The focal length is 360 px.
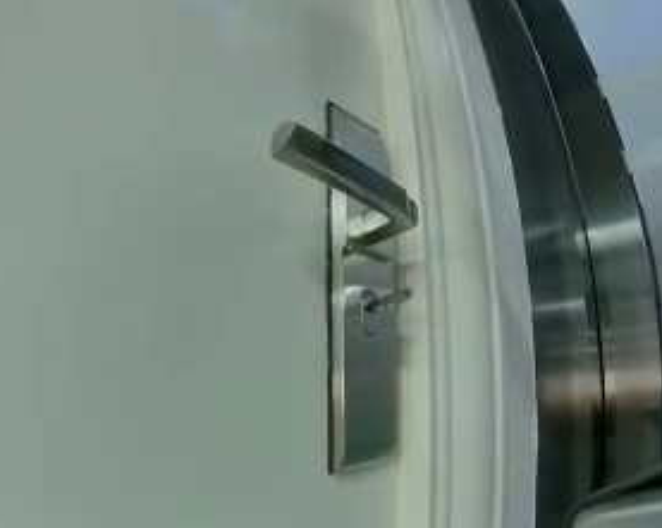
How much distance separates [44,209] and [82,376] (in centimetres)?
9.1

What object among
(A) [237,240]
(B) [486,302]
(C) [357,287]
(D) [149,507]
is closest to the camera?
(D) [149,507]

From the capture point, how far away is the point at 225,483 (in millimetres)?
180

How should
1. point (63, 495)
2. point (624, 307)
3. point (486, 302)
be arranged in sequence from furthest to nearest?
point (624, 307) > point (486, 302) > point (63, 495)

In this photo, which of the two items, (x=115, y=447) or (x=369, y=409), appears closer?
(x=115, y=447)

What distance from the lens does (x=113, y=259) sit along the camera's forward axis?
18.5cm

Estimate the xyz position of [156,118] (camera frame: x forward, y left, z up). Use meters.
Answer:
(0.229, 0.111, 0.099)

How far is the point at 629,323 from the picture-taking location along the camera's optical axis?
0.507 m

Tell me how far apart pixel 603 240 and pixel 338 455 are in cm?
62.4

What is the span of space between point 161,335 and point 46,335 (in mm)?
60

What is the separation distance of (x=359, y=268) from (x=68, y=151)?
21.6cm

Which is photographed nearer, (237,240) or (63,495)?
(63,495)

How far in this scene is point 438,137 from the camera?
15.98 inches

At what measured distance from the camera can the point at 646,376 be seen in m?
0.461

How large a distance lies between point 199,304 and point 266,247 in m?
0.066

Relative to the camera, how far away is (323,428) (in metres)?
0.237

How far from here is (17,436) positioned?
0.125m

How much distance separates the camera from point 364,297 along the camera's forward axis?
0.291 metres

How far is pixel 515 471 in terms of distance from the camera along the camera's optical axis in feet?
1.215

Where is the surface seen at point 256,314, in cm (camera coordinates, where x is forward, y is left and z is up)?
(23.3, 4.8, -3.1)

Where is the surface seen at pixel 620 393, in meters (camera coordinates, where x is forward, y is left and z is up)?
(0.478, -0.485, -0.182)

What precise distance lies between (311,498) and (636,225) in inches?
27.27

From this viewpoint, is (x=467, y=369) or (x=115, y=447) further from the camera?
(x=467, y=369)
